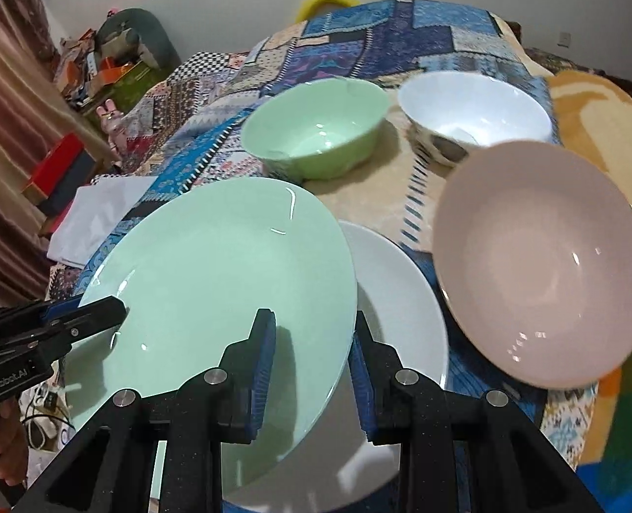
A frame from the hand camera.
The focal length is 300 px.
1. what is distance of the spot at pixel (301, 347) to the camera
It's about 11.3 cm away.
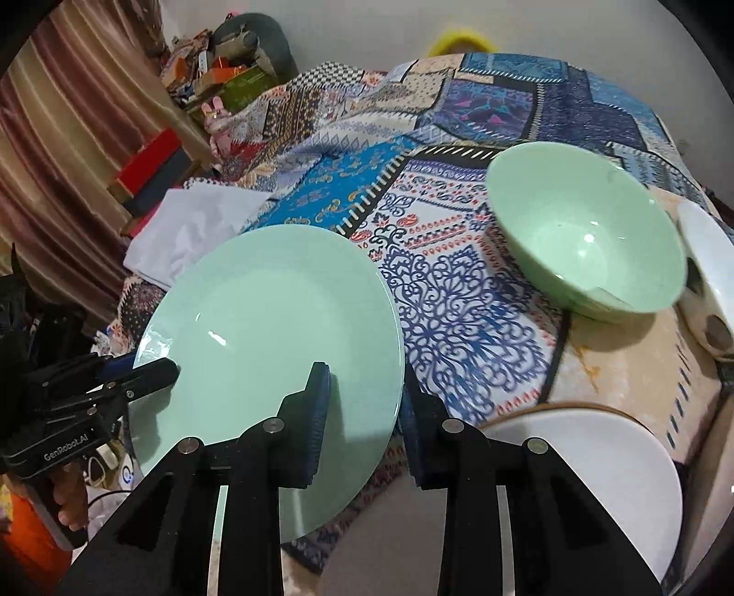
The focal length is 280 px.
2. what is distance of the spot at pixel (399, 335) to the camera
It's about 11.5 cm away.
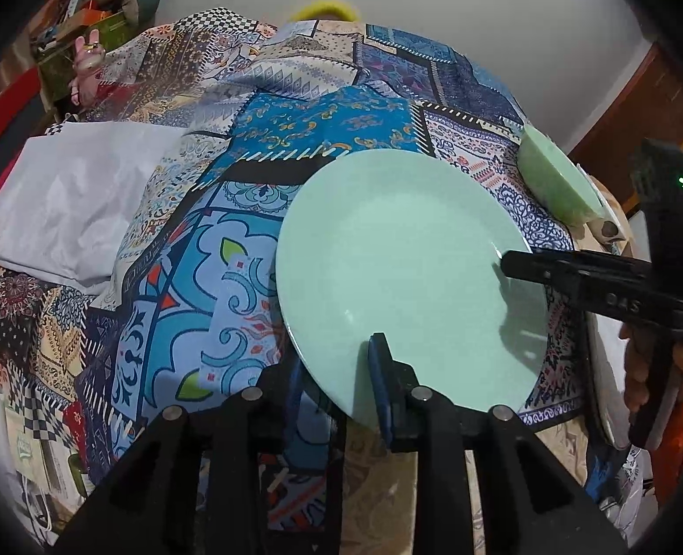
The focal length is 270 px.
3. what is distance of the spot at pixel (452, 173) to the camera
It's about 17.5 cm away.
